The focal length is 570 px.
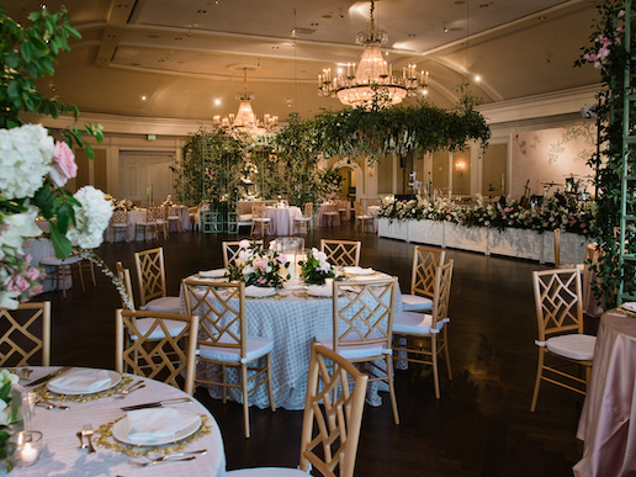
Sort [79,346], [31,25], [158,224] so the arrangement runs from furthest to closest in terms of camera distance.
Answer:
[158,224], [79,346], [31,25]

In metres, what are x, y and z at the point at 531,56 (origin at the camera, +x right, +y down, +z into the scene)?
(4.67, -3.98, 12.32)

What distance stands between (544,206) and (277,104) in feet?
39.0

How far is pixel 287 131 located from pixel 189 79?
514 cm

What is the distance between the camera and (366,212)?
17.3 meters

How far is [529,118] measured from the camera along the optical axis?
565 inches

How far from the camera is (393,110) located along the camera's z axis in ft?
26.3

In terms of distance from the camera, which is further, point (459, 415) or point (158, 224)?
point (158, 224)

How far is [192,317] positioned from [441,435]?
1782mm

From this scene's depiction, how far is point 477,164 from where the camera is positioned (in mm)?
16201

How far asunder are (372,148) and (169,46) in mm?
6565

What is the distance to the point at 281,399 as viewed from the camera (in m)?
3.79

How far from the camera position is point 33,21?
115 cm

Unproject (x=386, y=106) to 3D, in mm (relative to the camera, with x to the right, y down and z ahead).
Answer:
(1023, -1973, 8474)

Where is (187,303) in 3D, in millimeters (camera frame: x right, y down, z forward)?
(-820, 412, 3585)

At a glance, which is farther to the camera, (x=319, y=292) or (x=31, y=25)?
(x=319, y=292)

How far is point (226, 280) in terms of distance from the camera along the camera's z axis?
421cm

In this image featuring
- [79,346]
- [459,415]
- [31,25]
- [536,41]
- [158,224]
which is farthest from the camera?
[158,224]

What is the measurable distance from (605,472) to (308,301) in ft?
6.31

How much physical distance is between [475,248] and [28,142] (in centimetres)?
1070

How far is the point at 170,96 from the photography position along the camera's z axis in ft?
60.7

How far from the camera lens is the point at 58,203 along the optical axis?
3.75 ft

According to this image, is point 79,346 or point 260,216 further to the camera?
point 260,216
